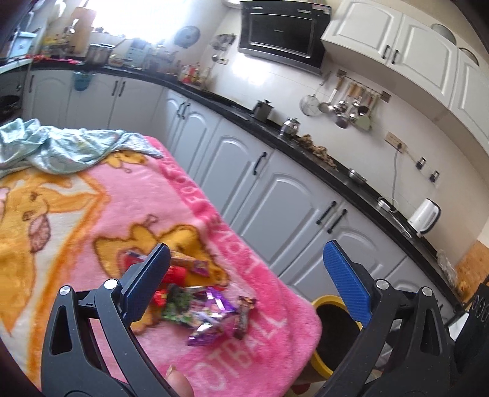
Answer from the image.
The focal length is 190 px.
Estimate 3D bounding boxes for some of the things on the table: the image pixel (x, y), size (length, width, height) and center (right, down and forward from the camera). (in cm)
1. purple candy wrapper: [204, 309]; [8.5, 7.4, 4.6]; [-6.1, 14.8, 20.6] cm

